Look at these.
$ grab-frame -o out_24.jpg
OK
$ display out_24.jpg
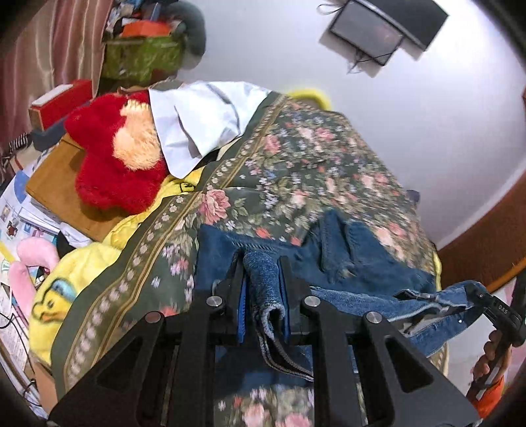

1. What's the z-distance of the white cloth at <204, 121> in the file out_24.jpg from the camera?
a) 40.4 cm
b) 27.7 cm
a) 40.4 cm
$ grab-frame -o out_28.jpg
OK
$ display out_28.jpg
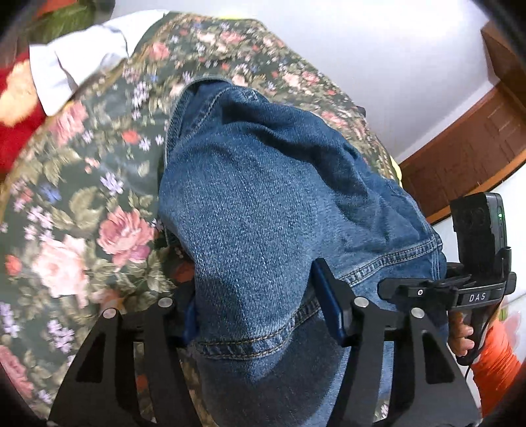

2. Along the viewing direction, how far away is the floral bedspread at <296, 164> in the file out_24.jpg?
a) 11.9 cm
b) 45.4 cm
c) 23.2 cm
b) 45.4 cm
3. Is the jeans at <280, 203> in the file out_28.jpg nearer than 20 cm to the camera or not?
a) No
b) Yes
b) Yes
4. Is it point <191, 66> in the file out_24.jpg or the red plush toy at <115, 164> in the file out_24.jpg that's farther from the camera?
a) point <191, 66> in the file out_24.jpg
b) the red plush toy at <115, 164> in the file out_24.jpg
a) point <191, 66> in the file out_24.jpg
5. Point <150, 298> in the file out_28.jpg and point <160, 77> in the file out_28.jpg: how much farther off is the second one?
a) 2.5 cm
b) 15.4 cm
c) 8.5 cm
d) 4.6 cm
c) 8.5 cm
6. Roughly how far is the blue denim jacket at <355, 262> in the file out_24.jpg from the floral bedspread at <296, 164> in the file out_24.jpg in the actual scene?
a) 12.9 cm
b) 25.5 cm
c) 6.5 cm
b) 25.5 cm
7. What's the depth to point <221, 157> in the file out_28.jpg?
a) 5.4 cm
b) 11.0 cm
b) 11.0 cm
